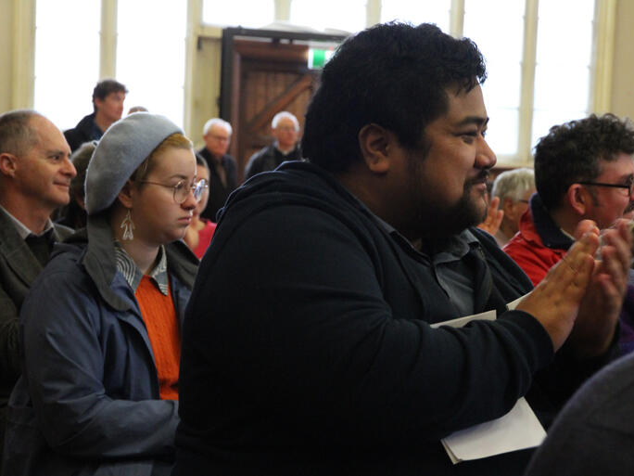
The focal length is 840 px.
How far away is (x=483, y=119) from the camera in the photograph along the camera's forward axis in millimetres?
1450

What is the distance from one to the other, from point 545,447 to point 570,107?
392 inches

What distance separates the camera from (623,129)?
8.46ft

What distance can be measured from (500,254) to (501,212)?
6.02 feet

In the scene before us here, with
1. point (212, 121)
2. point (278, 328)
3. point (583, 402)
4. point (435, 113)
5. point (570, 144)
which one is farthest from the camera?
point (212, 121)

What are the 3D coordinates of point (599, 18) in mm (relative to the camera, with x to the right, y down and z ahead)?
(3339, -2599, 9972)

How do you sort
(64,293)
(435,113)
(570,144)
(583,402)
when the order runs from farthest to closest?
(570,144) → (64,293) → (435,113) → (583,402)

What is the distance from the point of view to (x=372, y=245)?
1.31 metres

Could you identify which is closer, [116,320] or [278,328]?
[278,328]

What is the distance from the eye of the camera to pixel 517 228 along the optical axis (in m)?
3.96

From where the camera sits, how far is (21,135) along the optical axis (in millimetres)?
3070

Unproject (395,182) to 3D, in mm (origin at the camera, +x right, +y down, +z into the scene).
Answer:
(134, -95, 1437)

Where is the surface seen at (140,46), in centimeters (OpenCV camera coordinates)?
(-188, -203, 894)

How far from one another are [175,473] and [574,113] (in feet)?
31.2

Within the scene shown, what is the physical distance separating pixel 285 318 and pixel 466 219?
1.44ft

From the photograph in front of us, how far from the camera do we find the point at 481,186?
1.46m

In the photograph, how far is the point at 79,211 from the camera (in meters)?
3.01

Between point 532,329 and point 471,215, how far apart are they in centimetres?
28

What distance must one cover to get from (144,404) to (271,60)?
7.66 meters

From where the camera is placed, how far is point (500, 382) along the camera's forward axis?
1195 millimetres

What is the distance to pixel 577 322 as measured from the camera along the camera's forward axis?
1405mm

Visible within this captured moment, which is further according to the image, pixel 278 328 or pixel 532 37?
pixel 532 37
